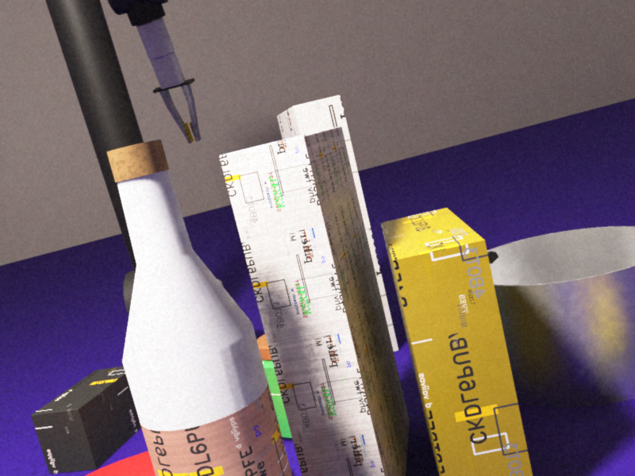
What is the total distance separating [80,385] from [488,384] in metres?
0.512

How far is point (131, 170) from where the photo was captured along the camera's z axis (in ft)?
1.198

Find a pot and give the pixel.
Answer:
(569,319)

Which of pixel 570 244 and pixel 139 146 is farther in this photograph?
pixel 570 244

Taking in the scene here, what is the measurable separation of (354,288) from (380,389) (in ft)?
0.276

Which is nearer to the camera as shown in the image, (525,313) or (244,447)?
(244,447)

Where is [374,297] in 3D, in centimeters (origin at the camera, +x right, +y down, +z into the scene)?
(4.9, 5.1, 58.8)

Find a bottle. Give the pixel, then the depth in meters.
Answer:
(189,342), 0.361 meters

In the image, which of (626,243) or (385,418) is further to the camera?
(626,243)

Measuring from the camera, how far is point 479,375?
44.7 centimetres

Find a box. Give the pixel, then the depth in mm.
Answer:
(87, 422), 712 mm

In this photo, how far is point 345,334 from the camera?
1.469 ft

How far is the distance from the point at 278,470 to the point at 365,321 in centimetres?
15.5

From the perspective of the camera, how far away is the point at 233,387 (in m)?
0.369

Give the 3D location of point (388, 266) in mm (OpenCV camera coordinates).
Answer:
(138, 55, 1336)

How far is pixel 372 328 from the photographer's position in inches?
21.41

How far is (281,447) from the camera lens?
399 millimetres

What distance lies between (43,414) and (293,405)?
0.376 meters

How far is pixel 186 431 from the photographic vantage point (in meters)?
0.364

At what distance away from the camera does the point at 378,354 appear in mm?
545
